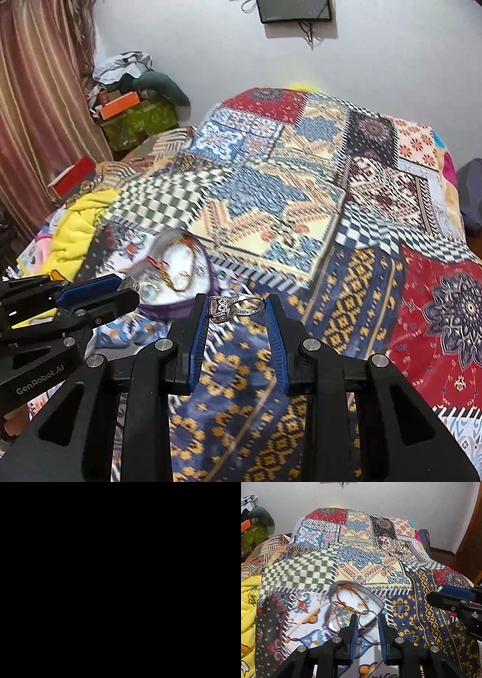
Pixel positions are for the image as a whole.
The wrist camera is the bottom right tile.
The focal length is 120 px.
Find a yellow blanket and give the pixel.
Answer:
(244, 607)

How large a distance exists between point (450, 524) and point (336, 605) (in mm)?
2077

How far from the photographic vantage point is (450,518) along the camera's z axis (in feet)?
4.019

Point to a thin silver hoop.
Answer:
(368,619)

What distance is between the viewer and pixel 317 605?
0.683ft

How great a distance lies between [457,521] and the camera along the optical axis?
4.050 ft

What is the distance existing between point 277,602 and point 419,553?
2.011ft

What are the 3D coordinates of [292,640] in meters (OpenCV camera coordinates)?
(-0.120, 0.099, 0.153)

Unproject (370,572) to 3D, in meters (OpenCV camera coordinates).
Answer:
(0.019, -0.017, 0.256)

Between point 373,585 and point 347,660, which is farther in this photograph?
point 373,585

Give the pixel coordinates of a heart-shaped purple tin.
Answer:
[345,582]

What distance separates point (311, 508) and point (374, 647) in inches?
59.30

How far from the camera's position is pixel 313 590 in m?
0.224

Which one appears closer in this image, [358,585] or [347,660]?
[347,660]

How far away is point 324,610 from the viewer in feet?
0.661

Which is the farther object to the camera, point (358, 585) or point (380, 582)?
point (380, 582)

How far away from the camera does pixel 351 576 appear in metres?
0.251

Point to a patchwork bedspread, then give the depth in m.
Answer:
(368,558), 0.289 m

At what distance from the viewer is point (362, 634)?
18.0 centimetres

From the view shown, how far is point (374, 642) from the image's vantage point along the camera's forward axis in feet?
0.555

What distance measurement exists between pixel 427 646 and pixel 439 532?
6.290 feet
